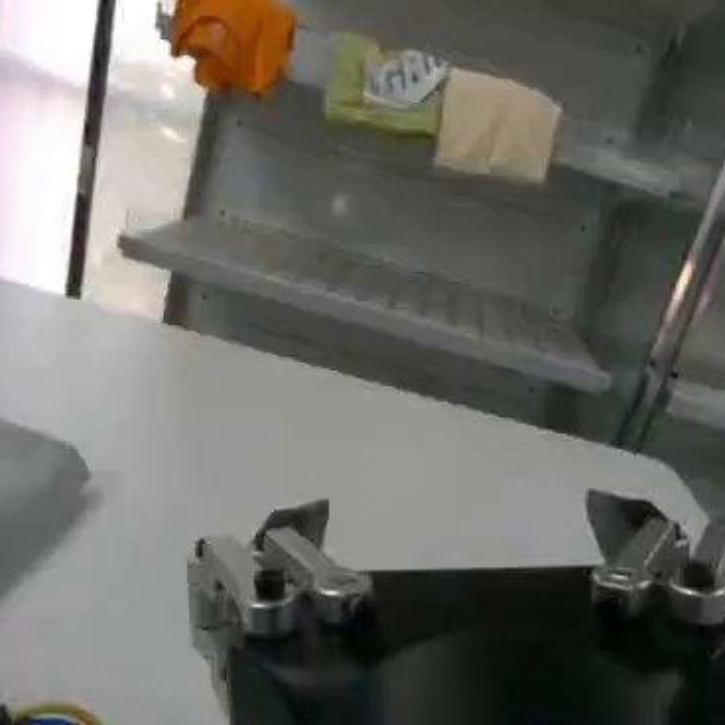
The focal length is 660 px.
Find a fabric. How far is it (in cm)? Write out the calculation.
Position in the image: (235, 34)
Endpoints: (172, 48), (290, 48)
Span in the image = 290 - 172 = 118 px
True span ≈ 19.4 cm
Depth = focal length * true span / span in the image = 660 * 19.4 / 118 = 108.5 cm
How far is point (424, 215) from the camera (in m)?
1.477
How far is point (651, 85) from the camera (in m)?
1.411
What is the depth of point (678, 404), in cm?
118.9
